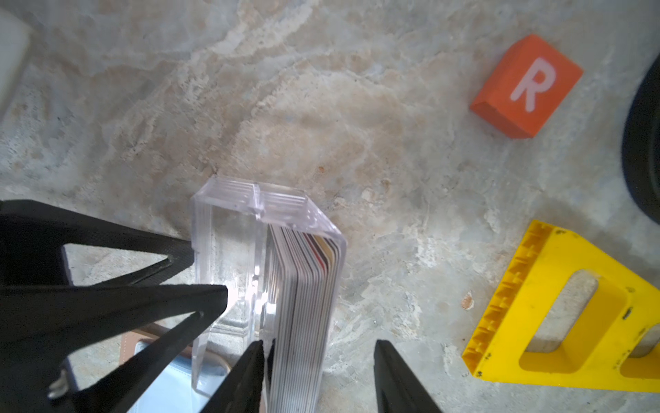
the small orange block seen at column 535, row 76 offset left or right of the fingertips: right by 0.10 meters
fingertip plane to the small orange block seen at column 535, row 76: 0.06 meters
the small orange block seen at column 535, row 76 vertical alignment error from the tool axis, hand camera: up by 0.10 meters
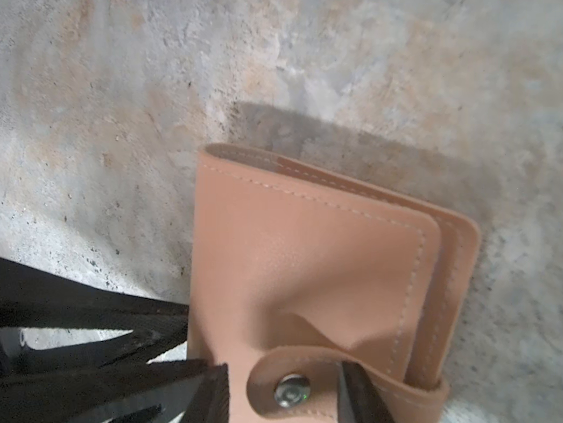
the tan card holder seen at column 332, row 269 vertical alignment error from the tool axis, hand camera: up by 0.03 meters
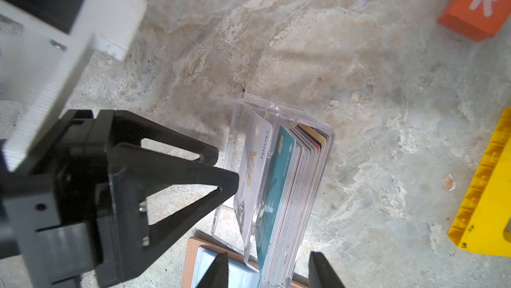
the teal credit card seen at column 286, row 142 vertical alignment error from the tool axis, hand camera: up by 0.03 meters
